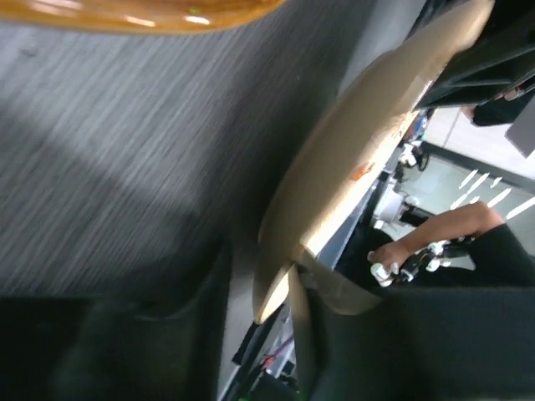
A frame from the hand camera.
distance from fingertips to the tan plate at pixel (344,154)?
=> Around 6 centimeters to the tan plate at pixel (344,154).
